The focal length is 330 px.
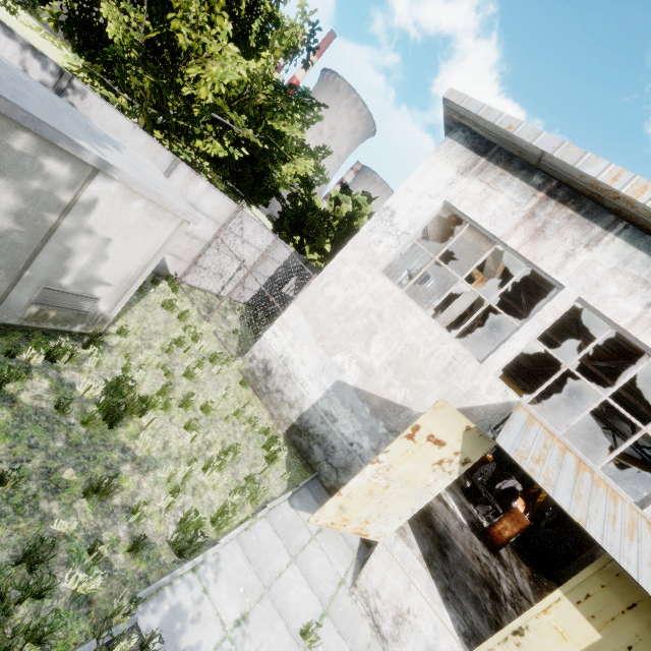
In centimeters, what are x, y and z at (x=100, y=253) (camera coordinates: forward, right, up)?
(581, -402, 128)

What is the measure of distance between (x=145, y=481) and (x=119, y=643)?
2198 millimetres

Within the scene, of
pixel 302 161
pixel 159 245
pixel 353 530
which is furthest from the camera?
pixel 302 161

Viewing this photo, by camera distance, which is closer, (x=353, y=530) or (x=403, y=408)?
(x=353, y=530)

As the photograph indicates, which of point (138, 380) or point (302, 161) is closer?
point (138, 380)

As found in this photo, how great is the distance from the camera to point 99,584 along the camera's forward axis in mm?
3752

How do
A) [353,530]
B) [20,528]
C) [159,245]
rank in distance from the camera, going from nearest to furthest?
[20,528] → [159,245] → [353,530]

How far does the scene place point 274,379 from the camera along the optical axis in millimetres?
10148

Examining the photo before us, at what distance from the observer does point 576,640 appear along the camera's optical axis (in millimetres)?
6719

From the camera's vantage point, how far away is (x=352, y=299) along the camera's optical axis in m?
9.58

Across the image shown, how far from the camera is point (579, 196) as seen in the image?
7.84m

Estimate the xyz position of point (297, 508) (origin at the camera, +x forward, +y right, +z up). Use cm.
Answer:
(765, -66, -429)

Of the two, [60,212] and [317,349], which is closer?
[60,212]

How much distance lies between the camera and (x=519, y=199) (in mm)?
8312

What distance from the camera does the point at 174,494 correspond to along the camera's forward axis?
18.2 ft

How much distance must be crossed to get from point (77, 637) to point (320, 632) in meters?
3.89

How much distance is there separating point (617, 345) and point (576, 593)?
32.9 feet

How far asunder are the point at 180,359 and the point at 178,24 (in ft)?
24.1

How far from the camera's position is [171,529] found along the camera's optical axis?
5.09 m

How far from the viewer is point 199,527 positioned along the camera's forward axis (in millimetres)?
5039

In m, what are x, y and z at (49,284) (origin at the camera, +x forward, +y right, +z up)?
(5.61, -4.76, 0.71)

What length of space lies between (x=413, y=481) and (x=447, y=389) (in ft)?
7.89

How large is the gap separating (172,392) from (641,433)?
33.9 feet
